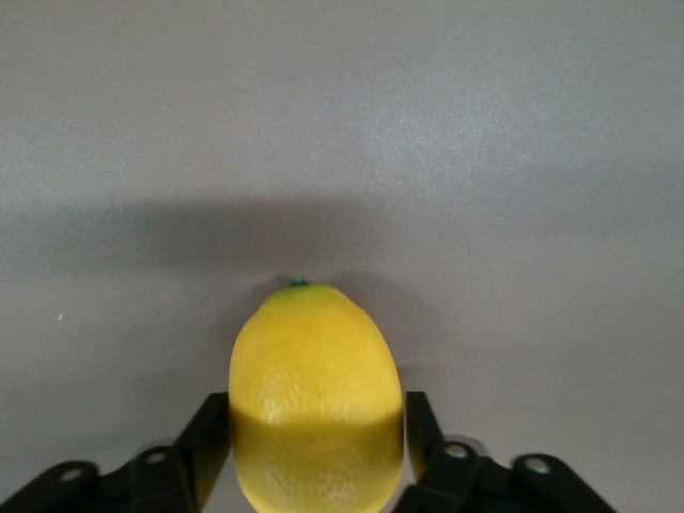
Quick one: depth of pixel column 634, row 353 in millimeters? Roughly is fine. Format: JSON
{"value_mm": 179}
Quick one: depth of the lemon at column 315, row 392 in millimeters? Roughly is fine. Format: JSON
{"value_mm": 120}
Quick one: depth of pixel column 481, row 404 in millimeters? Roughly is fine. Format: JSON
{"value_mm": 182}
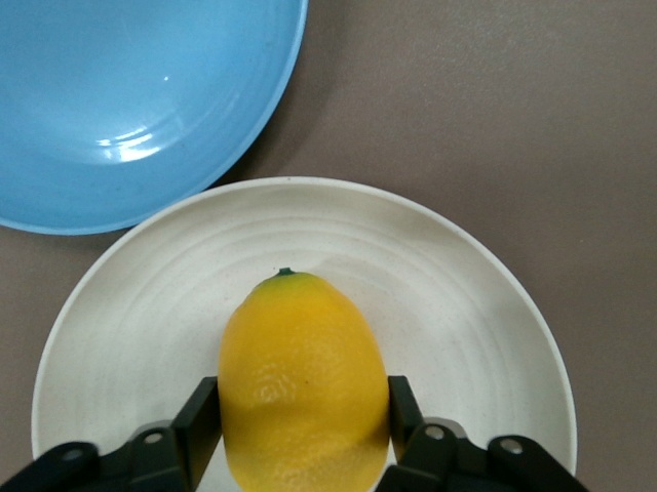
Quick one: depth of the plate at column 463, row 298 in millimeters? Roughly is fine. Format: JSON
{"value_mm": 158}
Quick one: depth of pixel column 100, row 81 in millimeters? Roughly is fine. Format: JSON
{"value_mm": 171}
Quick one: depth of pixel column 360, row 424 in millimeters? Roughly is fine. Format: JSON
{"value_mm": 126}
